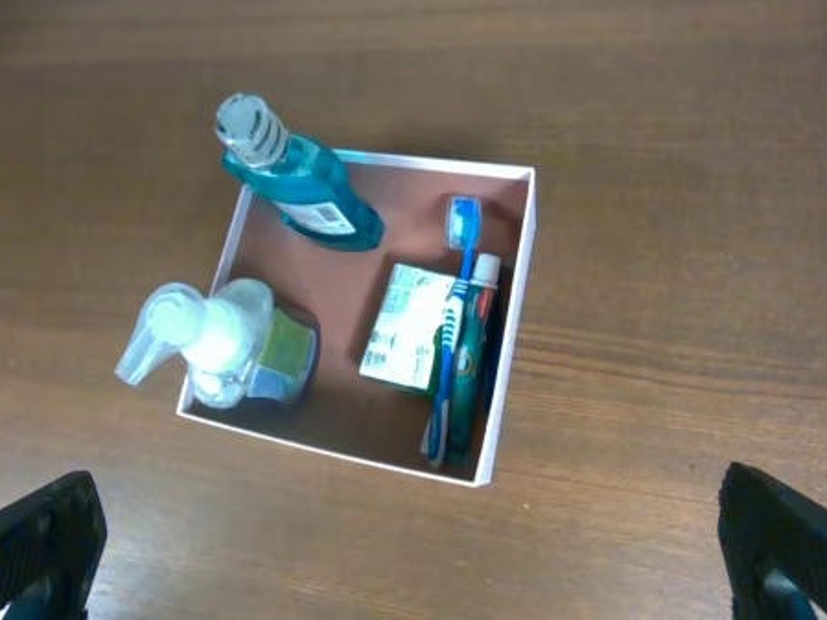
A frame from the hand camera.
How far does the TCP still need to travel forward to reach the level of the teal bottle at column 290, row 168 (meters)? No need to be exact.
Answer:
0.28 meters.
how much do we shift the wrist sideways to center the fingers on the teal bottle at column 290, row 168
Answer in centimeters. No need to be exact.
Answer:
Left 6 centimeters.
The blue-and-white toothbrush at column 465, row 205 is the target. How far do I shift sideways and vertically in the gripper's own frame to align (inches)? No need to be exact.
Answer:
Right 2 inches, down 2 inches.
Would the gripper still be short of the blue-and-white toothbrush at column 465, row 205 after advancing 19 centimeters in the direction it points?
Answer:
Yes.
